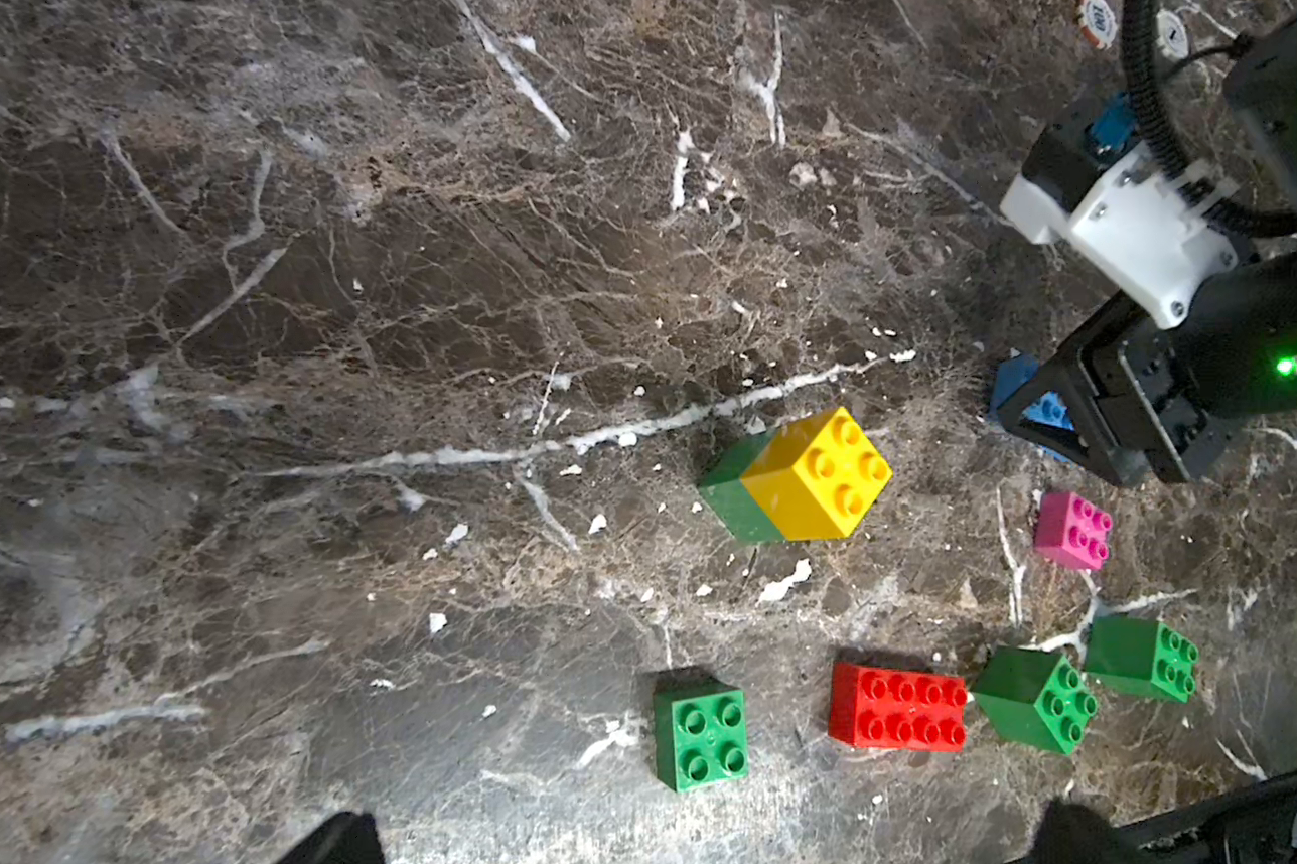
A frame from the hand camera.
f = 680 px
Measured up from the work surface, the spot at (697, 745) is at 19 millimetres.
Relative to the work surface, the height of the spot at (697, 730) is 21 millimetres.
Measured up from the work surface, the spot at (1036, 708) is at 37 millimetres.
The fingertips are 176 millimetres off the work surface.
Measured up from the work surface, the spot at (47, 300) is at 0 millimetres.
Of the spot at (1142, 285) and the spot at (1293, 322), the spot at (1142, 285) is lower.
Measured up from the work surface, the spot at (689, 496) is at 0 millimetres.
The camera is 268 millimetres above the work surface.
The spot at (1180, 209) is 124 millimetres above the work surface.
